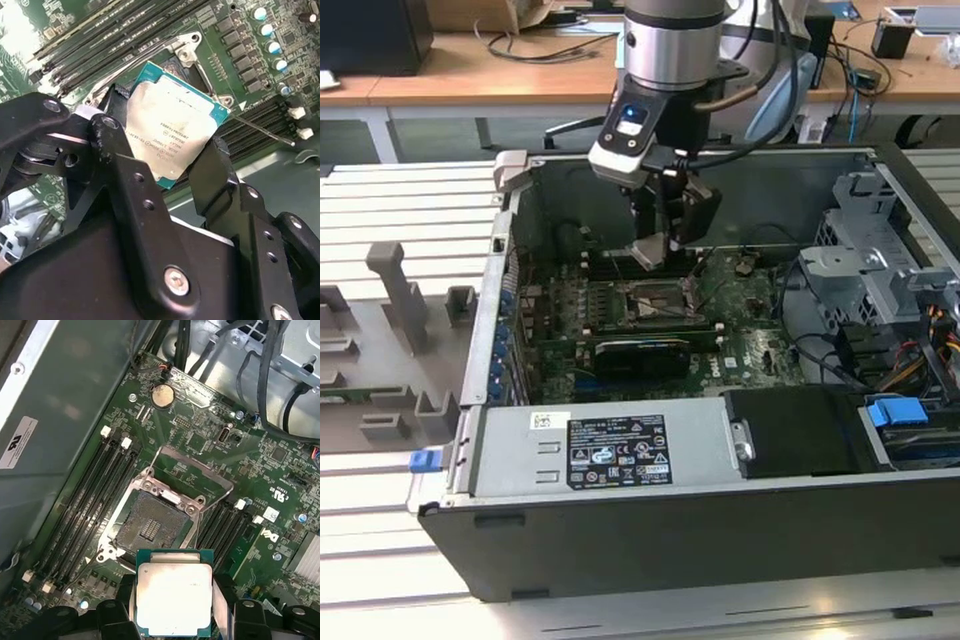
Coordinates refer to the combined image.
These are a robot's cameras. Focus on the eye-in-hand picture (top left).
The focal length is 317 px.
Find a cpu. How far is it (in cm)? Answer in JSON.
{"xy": [169, 135], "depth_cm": 15.1}
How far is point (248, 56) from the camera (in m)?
0.23
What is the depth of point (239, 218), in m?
0.11
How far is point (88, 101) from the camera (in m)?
0.25
